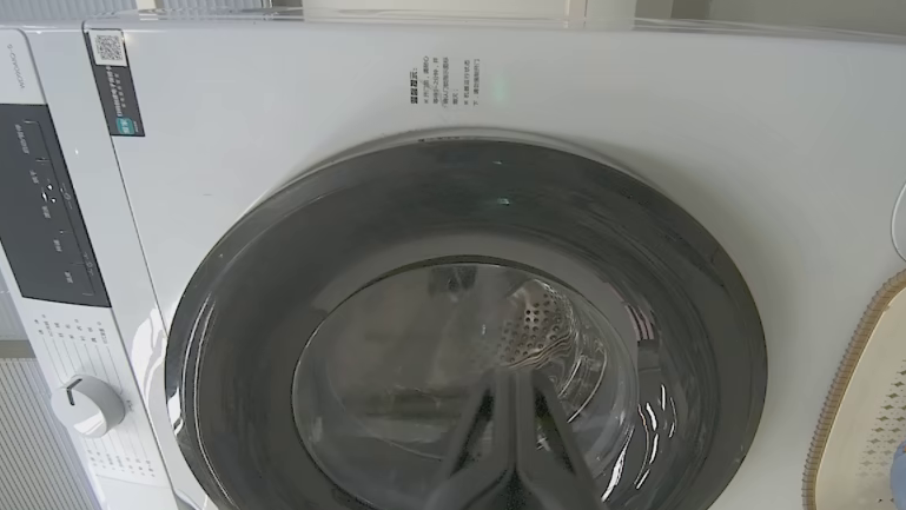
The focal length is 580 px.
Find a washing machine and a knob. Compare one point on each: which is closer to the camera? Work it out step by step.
Washing machine: at (332, 210), depth ≈ 36.0 cm
Knob: at (86, 401), depth ≈ 46.9 cm
Depths: 36.0 < 46.9
Closer: washing machine
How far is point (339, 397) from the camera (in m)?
0.505
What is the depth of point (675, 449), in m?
0.488
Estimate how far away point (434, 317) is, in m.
0.500
